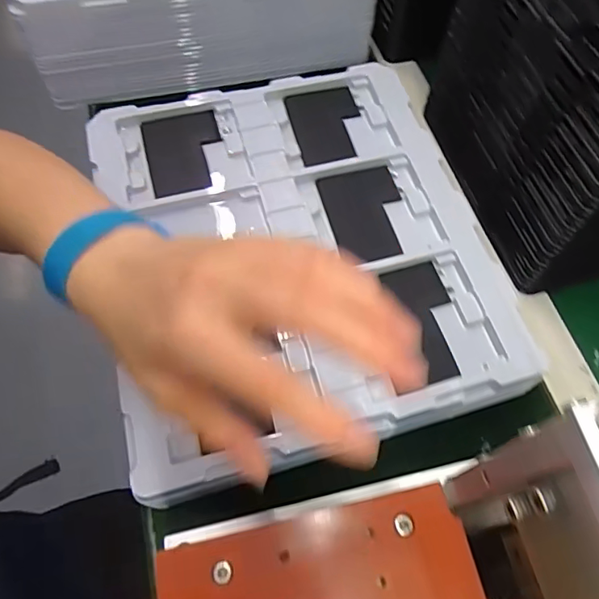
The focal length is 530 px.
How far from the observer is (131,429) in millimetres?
343

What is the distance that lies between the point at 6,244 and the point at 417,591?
1.031 feet

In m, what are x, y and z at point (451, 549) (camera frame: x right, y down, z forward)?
(0.070, 0.113, 0.247)

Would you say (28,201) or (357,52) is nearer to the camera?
(28,201)

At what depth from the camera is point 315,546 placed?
0.825 ft

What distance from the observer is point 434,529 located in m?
0.251

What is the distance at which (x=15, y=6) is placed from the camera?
1.435 ft

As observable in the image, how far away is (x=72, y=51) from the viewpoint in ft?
1.530

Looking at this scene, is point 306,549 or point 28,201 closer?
point 306,549

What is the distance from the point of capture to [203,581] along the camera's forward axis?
9.69 inches

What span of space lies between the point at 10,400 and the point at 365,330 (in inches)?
15.39

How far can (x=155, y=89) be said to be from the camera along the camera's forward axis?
0.515 meters

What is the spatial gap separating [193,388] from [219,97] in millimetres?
335

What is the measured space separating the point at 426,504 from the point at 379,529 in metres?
0.025

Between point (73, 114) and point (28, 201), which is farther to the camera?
point (73, 114)

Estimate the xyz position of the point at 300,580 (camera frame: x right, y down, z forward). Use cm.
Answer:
(0.1, 12.5, 24.7)

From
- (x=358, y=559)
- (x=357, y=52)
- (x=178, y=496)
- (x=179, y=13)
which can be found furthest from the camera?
(x=357, y=52)

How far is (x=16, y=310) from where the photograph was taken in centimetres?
42.8

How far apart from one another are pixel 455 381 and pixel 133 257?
0.734 feet

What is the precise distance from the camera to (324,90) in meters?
0.484

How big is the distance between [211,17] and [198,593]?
0.437m

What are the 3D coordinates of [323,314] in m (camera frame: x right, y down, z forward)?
(0.009, 0.005, 0.191)

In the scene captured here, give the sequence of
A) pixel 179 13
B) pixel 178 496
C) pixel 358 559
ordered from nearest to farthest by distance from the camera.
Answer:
1. pixel 358 559
2. pixel 178 496
3. pixel 179 13
